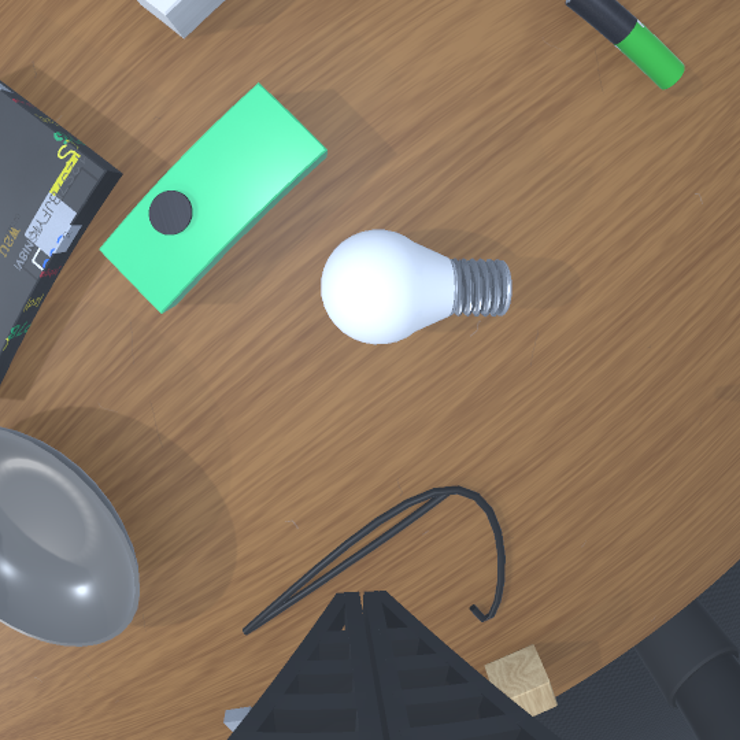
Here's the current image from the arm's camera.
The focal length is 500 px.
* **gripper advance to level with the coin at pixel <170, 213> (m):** 0.13
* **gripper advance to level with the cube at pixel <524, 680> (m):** 0.13
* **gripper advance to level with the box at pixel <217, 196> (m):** 0.13
